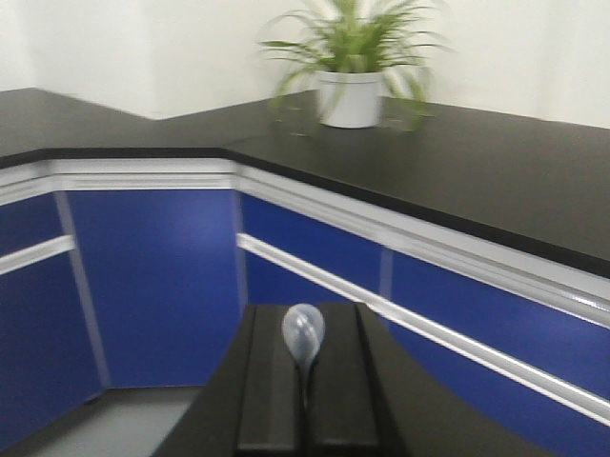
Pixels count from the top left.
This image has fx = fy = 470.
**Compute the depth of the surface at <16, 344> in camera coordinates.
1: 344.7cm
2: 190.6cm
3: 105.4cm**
3

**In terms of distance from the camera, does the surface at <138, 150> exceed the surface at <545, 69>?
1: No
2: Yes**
1

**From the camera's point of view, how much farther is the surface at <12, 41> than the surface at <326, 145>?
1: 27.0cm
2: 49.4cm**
2

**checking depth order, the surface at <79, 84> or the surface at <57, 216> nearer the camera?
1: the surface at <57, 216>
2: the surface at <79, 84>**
1

